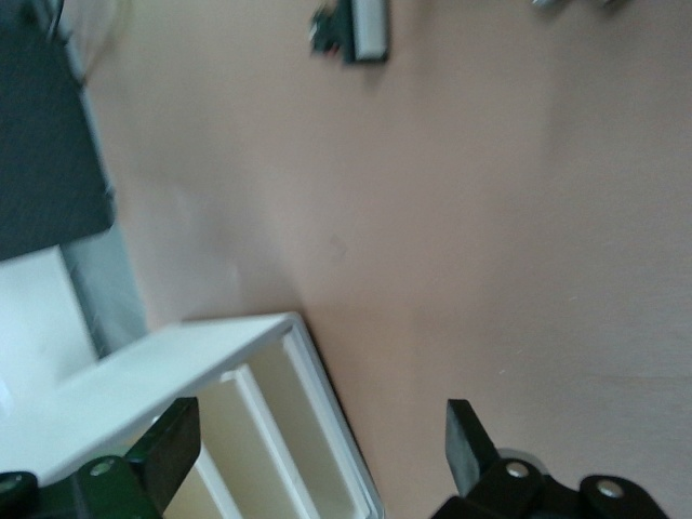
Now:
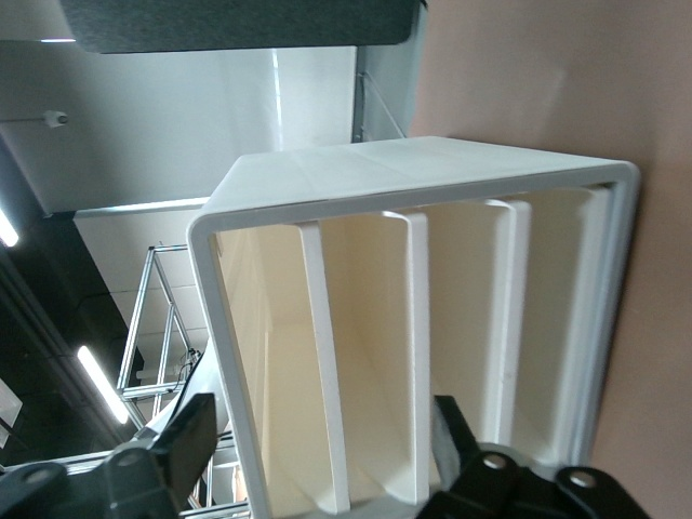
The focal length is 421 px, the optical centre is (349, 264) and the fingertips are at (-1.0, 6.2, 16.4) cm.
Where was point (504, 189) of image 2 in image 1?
[229, 363]
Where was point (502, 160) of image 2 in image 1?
[222, 340]
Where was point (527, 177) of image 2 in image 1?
[239, 349]
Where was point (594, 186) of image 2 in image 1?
[283, 333]
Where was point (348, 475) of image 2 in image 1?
out of view
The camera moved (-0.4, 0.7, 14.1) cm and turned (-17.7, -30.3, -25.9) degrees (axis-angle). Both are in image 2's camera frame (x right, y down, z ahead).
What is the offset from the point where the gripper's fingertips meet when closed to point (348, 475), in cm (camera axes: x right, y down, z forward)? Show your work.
Match in image 1: out of view, so can't triangulate
Depth by eye ~ 36.5 cm
Right of the camera ~ -0.1 cm
Down from the camera ~ 18.5 cm
From the fingertips = (right, down, depth) - fingertips = (-0.1, 18.5, 36.5) - (-1.0, 6.2, 16.4) = (0.9, 12.3, 20.1) cm
If I closed now, would that point be between the fingertips? no
